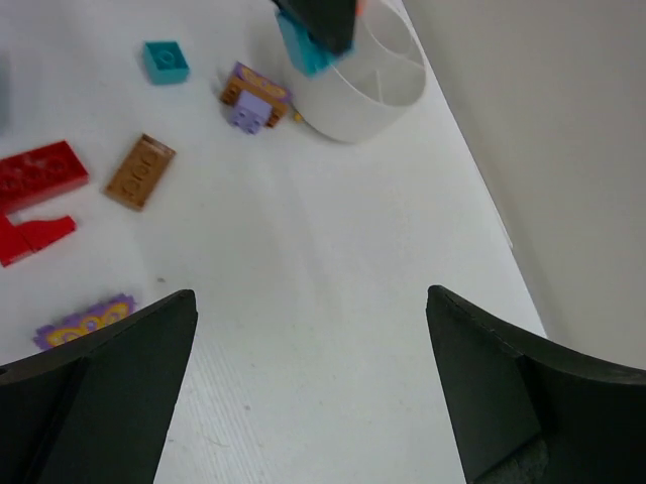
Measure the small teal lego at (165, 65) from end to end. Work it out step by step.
Physical size ≈ 3.9 cm
Edge pixels: (163, 41), (168, 84)
Size in the image = √((168 − 163)² + (84 − 41)²) = 43 px
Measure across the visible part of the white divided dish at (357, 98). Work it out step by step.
Physical size ≈ 14.3 cm
Edge pixels: (303, 115), (414, 38)
Size in the image = √((414 − 303)² + (115 − 38)²) = 135 px
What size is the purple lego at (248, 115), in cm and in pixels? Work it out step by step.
Physical size ≈ 3.5 cm
Edge pixels: (241, 128), (259, 97)
Size in the image = √((259 − 241)² + (128 − 97)²) = 36 px
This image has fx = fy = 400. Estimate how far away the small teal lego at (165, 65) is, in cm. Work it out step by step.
Distance from the camera = focal length × physical size ÷ size in the image = 400 × 3.9 ÷ 43 = 36.3 cm
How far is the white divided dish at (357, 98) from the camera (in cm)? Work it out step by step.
Distance from the camera = focal length × physical size ÷ size in the image = 400 × 14.3 ÷ 135 = 42.4 cm
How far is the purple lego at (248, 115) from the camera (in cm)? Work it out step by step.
Distance from the camera = focal length × physical size ÷ size in the image = 400 × 3.5 ÷ 36 = 38.9 cm
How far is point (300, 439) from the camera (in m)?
0.352
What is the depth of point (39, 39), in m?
0.330
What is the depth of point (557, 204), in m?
0.561
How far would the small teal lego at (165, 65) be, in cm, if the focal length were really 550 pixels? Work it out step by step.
Distance from the camera = focal length × physical size ÷ size in the image = 550 × 3.9 ÷ 43 = 49.9 cm
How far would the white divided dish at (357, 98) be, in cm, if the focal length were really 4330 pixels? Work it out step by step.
Distance from the camera = focal length × physical size ÷ size in the image = 4330 × 14.3 ÷ 135 = 458.7 cm
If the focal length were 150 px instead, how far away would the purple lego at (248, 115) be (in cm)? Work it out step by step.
Distance from the camera = focal length × physical size ÷ size in the image = 150 × 3.5 ÷ 36 = 14.6 cm
